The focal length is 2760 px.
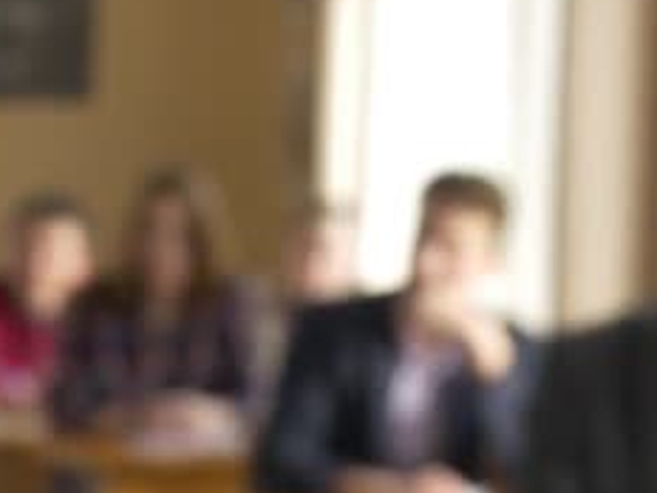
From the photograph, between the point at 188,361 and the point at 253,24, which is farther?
the point at 253,24

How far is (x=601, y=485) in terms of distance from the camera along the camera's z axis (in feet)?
13.8

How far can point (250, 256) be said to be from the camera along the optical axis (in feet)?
32.7

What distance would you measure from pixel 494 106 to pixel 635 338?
3419 mm

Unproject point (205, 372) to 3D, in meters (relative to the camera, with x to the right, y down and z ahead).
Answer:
(-0.32, 0.33, 7.18)

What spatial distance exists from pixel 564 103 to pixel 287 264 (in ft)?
6.24

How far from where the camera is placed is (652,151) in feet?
19.1

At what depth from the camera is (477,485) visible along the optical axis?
5.61 m

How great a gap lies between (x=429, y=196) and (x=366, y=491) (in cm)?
59

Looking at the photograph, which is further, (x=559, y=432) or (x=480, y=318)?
(x=480, y=318)

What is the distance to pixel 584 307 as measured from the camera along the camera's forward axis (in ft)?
20.6

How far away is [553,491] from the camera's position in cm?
423

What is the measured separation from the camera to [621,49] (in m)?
6.09

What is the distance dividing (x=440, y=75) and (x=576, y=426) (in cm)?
394

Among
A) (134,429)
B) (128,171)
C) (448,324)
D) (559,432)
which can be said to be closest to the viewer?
(559,432)

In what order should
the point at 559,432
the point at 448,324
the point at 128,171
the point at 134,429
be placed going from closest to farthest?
the point at 559,432 → the point at 448,324 → the point at 134,429 → the point at 128,171

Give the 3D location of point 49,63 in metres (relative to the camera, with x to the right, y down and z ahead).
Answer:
(-0.99, -0.65, 9.75)

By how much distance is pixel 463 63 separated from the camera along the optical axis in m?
7.97

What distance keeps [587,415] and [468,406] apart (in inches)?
54.2

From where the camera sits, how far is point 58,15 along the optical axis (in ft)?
32.1

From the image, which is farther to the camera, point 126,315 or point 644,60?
point 126,315

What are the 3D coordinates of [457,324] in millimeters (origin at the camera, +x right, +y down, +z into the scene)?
(258, 156, 5563)

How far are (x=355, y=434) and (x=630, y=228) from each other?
0.82m
